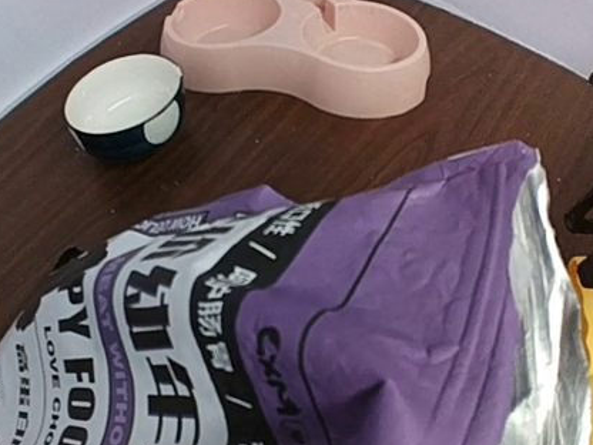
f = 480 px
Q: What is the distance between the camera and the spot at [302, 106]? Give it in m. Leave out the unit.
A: 0.483
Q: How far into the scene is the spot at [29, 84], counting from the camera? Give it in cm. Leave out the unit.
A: 53.7
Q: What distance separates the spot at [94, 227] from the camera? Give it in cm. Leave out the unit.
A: 40.2
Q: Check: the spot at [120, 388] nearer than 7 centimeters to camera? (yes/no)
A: No.
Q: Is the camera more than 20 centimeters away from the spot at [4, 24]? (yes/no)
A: Yes.
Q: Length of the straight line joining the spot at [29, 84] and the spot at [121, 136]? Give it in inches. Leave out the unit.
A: 10.6
